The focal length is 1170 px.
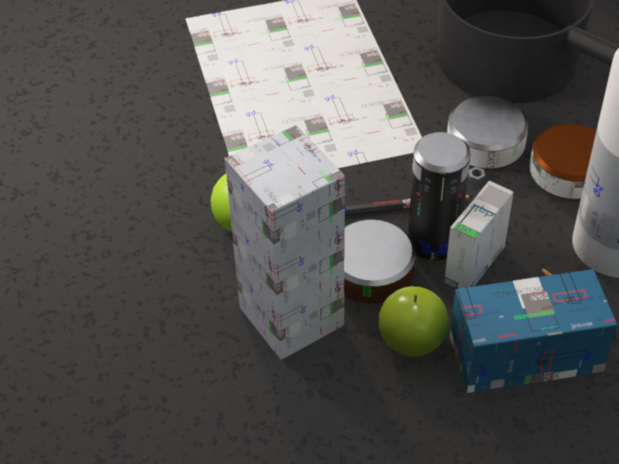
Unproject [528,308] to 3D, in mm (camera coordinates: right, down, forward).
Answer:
(194, 68, 1039)

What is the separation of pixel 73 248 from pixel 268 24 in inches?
15.88

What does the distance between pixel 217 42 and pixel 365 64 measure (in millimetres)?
182

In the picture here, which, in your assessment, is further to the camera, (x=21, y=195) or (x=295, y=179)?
(x=21, y=195)

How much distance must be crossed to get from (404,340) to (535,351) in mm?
116

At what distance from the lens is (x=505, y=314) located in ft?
3.396

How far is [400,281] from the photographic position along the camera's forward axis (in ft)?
3.678

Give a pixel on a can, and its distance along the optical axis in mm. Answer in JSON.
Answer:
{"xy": [377, 261], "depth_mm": 1128}

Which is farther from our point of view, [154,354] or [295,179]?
[154,354]

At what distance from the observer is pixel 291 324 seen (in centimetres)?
106.6

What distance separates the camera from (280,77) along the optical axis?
4.458 feet

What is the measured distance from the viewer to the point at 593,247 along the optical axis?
114.2cm

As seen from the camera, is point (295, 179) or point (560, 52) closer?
point (295, 179)

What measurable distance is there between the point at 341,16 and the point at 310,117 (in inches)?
7.17

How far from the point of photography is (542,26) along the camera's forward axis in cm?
140.5

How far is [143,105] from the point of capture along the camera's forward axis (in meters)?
1.332

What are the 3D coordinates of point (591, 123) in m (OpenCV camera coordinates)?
(0.313, -0.121, 1.299)

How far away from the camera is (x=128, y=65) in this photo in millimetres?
1379
